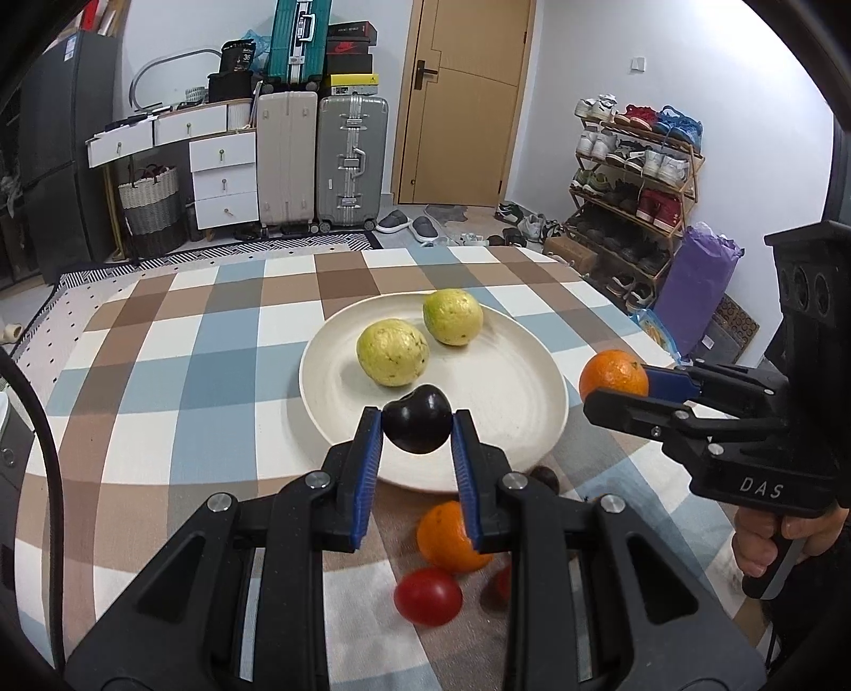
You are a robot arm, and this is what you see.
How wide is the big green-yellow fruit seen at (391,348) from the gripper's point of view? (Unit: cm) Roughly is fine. The big green-yellow fruit seen at (391,348) has a width of 6 cm.
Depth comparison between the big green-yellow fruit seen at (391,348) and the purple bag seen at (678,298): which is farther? Looking at the big green-yellow fruit seen at (391,348) and the purple bag seen at (678,298), the one further back is the purple bag.
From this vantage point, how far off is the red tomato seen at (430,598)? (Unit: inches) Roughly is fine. Looking through the camera, the red tomato seen at (430,598) is about 5 in away.
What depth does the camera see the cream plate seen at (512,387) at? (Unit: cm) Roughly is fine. The cream plate seen at (512,387) appears at a camera distance of 29 cm.
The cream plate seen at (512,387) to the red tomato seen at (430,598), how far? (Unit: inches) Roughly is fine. A straight line from the cream plate seen at (512,387) to the red tomato seen at (430,598) would be 8 in long.
